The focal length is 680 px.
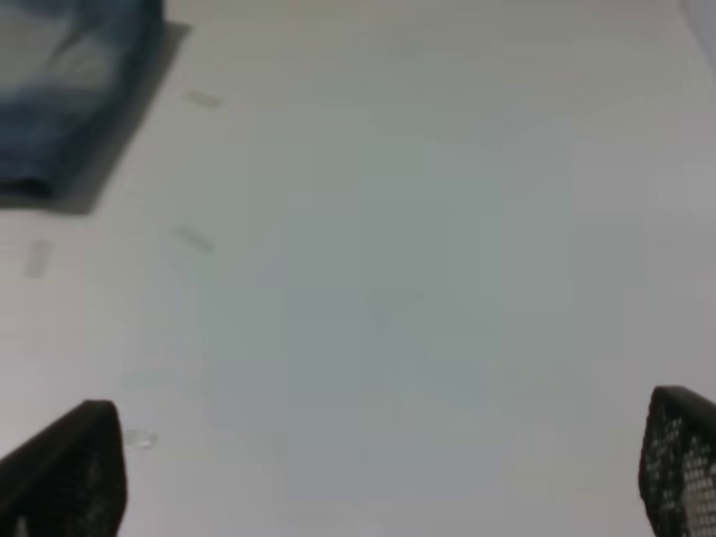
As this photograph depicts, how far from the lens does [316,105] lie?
55.6cm

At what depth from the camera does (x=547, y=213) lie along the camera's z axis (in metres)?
0.489

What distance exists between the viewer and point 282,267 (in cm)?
45.9

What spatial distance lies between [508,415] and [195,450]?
0.180 meters

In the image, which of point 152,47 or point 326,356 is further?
point 152,47

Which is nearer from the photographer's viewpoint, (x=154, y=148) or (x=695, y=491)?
(x=695, y=491)

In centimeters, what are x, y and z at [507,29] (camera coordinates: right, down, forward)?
(13.2, -21.5, 61.8)

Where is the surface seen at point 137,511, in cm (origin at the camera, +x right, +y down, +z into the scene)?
(-11.8, 12.9, 36.5)

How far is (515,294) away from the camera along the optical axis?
44.7 centimetres

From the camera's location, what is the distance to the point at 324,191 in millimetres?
500

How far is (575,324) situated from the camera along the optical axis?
1.424 feet

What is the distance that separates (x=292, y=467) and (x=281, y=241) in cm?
16.1

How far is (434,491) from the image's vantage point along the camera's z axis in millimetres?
372

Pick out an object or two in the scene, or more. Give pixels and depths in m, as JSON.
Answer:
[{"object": "shorts", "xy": [67, 91], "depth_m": 0.509}]

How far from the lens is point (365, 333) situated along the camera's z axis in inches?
16.88

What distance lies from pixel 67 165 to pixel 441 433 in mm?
319

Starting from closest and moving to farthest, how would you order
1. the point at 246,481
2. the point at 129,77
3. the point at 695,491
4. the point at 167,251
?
the point at 695,491, the point at 246,481, the point at 167,251, the point at 129,77

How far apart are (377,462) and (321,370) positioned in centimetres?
6.5
